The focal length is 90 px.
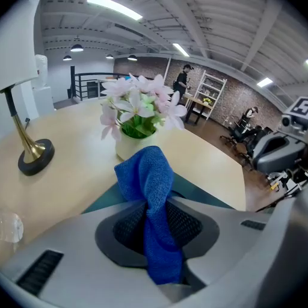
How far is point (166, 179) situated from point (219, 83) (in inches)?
194.94

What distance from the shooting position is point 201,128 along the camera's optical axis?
2.684 meters

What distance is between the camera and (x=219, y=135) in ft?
9.096

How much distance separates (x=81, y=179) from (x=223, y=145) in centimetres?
303.1

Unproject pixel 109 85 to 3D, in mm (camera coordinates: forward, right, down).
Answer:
(147, -90, -139)

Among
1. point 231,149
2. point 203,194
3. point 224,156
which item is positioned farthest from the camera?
point 231,149

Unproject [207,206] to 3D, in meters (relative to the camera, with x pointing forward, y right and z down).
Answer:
(0.071, 0.050, 0.049)

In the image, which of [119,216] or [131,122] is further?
[131,122]

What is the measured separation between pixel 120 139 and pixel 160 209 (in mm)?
127

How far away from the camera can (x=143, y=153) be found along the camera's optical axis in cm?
12.4

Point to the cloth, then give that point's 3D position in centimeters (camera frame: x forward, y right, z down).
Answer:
(147,179), at (10.8, -0.8, 3.2)

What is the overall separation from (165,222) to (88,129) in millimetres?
381

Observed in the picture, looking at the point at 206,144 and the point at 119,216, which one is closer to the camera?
the point at 119,216

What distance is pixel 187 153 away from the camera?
33.4 cm

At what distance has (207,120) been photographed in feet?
12.006

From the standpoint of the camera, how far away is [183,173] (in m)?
0.262

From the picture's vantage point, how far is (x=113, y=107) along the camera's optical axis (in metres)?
0.140

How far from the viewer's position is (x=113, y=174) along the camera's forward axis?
8.17 inches

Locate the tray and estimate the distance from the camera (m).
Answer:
(204,194), 0.147 m
